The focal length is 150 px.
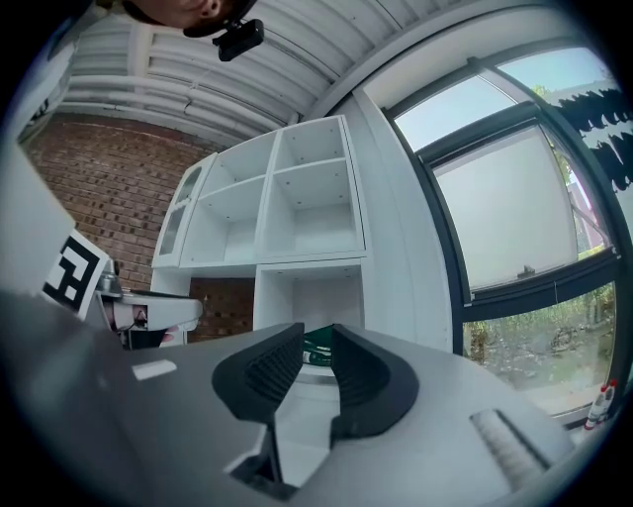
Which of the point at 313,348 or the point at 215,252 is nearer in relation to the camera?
the point at 313,348

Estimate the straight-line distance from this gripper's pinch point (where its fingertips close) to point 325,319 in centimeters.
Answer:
45.6

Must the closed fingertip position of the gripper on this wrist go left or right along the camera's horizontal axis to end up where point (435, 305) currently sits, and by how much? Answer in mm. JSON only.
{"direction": "right", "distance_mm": 343}

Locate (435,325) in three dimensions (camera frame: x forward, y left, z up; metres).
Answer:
(0.330, -0.334, -0.209)

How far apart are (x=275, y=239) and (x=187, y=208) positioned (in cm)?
48.6

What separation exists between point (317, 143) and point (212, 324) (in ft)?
4.104

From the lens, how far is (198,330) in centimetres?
74.9

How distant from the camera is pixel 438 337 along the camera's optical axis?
0.315m

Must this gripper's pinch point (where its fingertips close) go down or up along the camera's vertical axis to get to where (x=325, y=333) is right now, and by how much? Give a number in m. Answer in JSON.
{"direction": "down", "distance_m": 0.161}

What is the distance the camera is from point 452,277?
0.474m

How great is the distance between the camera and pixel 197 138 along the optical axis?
977mm

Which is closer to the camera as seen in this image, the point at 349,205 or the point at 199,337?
the point at 349,205

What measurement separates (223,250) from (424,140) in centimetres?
138.7

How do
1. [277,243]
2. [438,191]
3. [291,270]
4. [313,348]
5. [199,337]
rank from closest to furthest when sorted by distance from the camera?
1. [313,348]
2. [291,270]
3. [277,243]
4. [438,191]
5. [199,337]

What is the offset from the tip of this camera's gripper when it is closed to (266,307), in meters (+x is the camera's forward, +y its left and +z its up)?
(0.265, 0.128, -0.096)

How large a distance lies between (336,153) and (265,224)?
0.557 metres

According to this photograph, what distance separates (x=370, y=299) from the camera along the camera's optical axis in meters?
0.293

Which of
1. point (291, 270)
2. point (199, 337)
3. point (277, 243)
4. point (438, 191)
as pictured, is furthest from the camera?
point (199, 337)

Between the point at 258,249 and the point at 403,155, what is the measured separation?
2.104 feet

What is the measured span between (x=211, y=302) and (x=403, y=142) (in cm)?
162.6

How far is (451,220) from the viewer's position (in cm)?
53.1

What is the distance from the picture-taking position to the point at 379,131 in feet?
1.979

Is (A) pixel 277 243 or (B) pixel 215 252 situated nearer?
(A) pixel 277 243

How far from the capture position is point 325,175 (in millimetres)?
484

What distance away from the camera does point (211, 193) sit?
542mm

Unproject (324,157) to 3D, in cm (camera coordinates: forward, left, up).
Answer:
(71.0, -4.0, 49.1)

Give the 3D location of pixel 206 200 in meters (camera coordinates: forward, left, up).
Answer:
(0.567, 0.503, 0.230)
